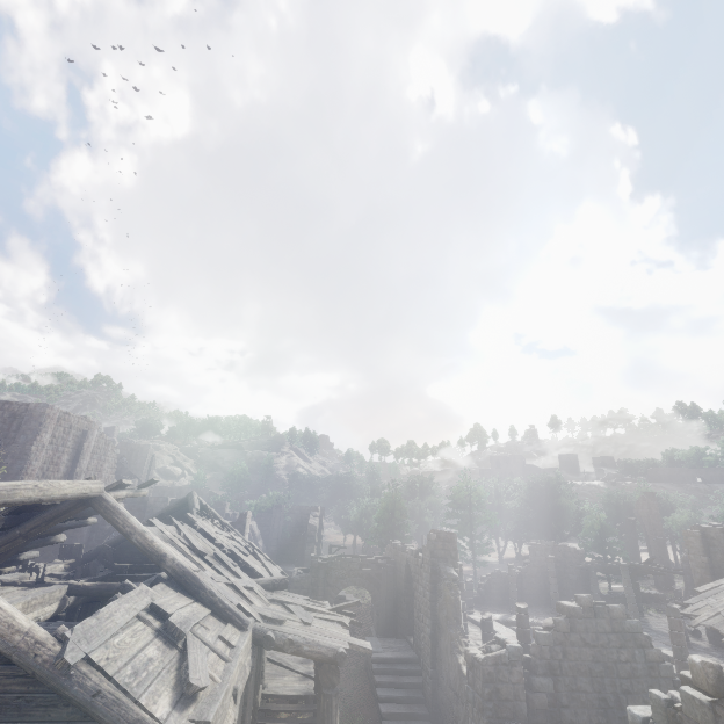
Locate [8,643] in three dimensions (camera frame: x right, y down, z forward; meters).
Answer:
(-4.51, 3.62, 4.65)

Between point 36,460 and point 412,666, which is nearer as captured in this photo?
point 412,666

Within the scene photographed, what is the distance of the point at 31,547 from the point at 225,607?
730 centimetres

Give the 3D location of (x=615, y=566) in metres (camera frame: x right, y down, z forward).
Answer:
(19.00, 15.51, 27.74)

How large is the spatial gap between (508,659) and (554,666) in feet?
6.08

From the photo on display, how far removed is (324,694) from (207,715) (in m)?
4.92

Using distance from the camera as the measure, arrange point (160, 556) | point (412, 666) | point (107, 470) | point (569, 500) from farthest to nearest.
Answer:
point (569, 500) → point (107, 470) → point (412, 666) → point (160, 556)

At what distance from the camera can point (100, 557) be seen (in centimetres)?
1602

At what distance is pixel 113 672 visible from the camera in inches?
196

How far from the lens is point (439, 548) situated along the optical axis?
57.7ft

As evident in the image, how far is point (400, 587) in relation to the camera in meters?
23.1

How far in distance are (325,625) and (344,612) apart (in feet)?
8.03

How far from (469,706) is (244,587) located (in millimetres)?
8373

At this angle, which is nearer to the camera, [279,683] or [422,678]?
[279,683]

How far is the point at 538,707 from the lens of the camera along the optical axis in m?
11.5

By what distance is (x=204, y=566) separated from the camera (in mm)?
10423

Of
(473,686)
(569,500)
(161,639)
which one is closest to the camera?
(161,639)

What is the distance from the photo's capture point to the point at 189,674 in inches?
222

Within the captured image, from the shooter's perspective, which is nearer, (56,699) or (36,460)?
(56,699)

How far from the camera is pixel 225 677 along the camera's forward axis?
6.65 meters

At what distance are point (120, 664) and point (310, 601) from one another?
9.55 metres

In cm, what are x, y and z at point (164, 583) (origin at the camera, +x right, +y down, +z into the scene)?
(-472, 532, 875)

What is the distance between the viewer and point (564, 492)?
50137 millimetres
